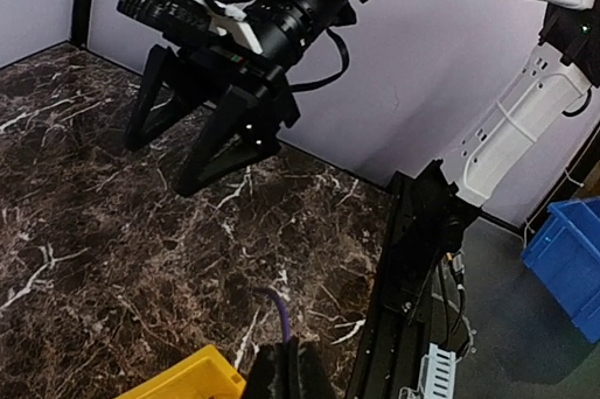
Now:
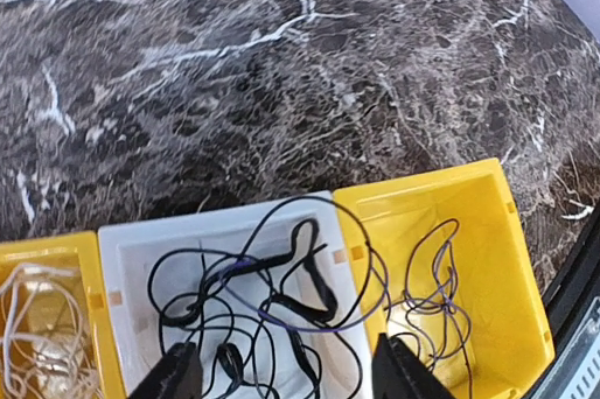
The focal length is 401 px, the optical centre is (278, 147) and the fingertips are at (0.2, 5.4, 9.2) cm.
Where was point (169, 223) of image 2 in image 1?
out of view
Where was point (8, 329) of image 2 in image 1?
out of view
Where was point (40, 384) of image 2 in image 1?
out of view
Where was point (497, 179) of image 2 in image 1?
[215, 361]
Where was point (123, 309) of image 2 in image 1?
out of view
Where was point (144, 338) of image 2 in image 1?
out of view
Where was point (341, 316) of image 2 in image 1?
out of view
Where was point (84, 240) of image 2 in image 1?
out of view
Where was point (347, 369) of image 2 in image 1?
out of view
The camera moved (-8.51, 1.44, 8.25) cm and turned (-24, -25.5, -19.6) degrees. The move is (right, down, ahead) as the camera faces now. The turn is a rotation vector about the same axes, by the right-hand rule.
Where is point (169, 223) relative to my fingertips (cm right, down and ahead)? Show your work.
Match in image 1: out of view, so can't triangulate
Estimated depth ~ 18.7 cm
Right of the camera ~ -5.3 cm
Down from the camera ~ 3.7 cm
Offset = (right, down, depth) - fingertips = (-5.3, 3.7, 18.7) - (0.2, 5.4, 9.2) = (-5.5, -1.7, 9.5) cm
Between the fingers? no
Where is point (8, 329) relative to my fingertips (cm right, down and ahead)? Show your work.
Match in image 1: out of view, so can't triangulate
Estimated depth ~ 18.5 cm
Right of the camera ~ -16.1 cm
Down from the camera ~ 10.9 cm
Offset = (right, down, depth) - fingertips = (-16.1, 10.9, 18.5) - (0.2, 5.4, 9.2) = (-16.3, 5.5, 9.3) cm
Between the fingers? no
